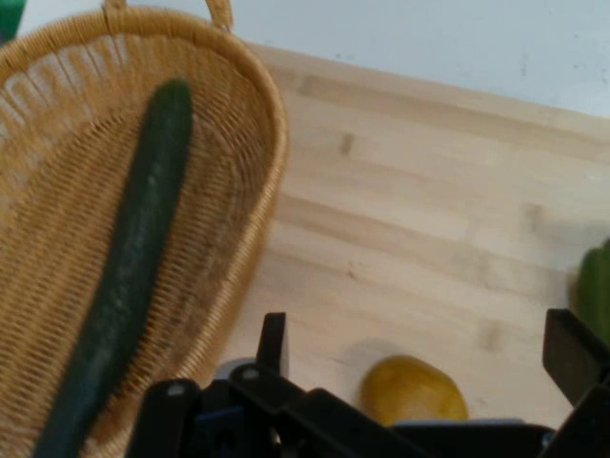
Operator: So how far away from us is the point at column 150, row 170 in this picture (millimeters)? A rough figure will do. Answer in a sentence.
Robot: The depth is 417 mm.
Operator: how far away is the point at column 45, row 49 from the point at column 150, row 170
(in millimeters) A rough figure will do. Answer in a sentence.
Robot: That's roughly 138 mm.
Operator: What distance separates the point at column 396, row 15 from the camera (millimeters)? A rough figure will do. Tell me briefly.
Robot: Roughly 523 mm.
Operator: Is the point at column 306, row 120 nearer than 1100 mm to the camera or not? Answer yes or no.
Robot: Yes.
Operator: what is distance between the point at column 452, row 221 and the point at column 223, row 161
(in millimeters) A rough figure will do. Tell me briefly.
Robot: Around 183 mm.
